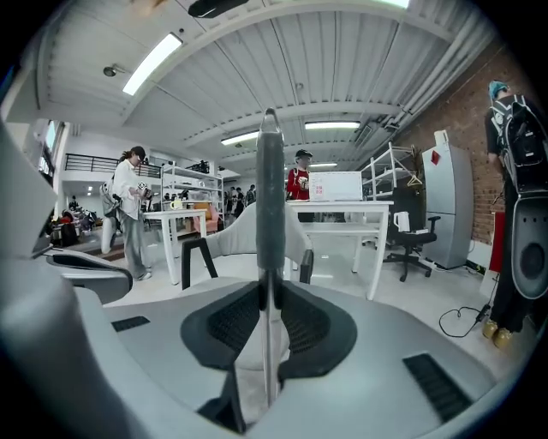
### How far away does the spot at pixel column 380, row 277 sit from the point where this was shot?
Looking through the camera, the spot at pixel column 380, row 277 is about 1089mm away.

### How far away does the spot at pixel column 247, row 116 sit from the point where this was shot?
Looking through the camera, the spot at pixel column 247, row 116 is about 2573mm away.

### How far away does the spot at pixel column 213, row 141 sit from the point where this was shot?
Looking through the camera, the spot at pixel column 213, row 141 is about 3570mm away.

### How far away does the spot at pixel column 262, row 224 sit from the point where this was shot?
Looking through the camera, the spot at pixel column 262, row 224 is about 97mm away.

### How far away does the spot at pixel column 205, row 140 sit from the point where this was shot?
Looking through the camera, the spot at pixel column 205, row 140 is about 3182mm away.

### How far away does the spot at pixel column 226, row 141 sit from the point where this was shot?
Looking through the camera, the spot at pixel column 226, row 141 is about 3054mm away.

